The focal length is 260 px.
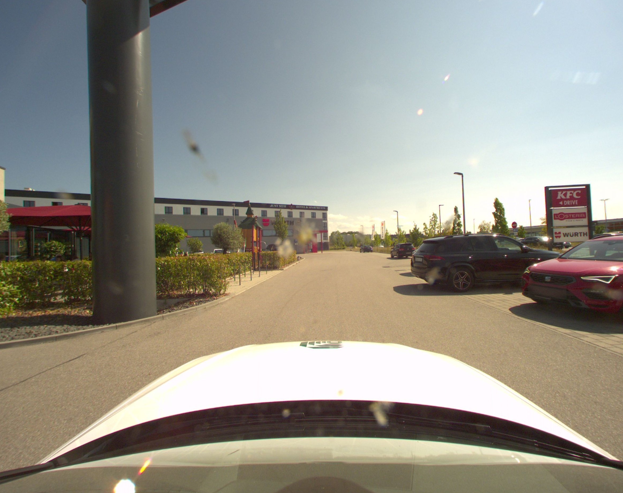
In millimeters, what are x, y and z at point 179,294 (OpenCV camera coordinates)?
(-3936, 1393, 7801)

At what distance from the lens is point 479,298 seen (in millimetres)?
6781

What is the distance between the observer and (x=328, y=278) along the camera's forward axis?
11.5 metres

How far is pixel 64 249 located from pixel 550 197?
28307mm

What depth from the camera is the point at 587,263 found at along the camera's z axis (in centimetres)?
504

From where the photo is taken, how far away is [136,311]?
601 cm

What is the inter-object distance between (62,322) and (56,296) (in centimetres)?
207

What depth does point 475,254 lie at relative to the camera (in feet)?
25.5

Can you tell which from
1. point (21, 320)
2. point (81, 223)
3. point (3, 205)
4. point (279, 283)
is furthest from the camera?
point (81, 223)

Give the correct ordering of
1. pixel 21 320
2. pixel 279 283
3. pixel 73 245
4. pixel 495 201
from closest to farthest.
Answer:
pixel 21 320 → pixel 279 283 → pixel 73 245 → pixel 495 201

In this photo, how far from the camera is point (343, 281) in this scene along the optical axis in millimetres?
10692

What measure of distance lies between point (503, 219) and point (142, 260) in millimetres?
38984

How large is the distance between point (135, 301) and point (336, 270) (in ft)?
36.1

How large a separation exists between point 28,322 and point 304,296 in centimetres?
590

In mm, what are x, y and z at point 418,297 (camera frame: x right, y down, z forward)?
(2977, 1385, 7156)

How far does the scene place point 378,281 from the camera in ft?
34.1

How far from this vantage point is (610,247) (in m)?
5.21

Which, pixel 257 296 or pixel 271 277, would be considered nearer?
pixel 257 296

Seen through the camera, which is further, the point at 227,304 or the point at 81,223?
the point at 81,223

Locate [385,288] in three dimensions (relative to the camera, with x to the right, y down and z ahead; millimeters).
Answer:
(2493, 1403, 8670)

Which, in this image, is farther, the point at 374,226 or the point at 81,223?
the point at 374,226

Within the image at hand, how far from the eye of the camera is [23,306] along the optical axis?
664cm

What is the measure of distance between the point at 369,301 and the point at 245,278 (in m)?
7.10
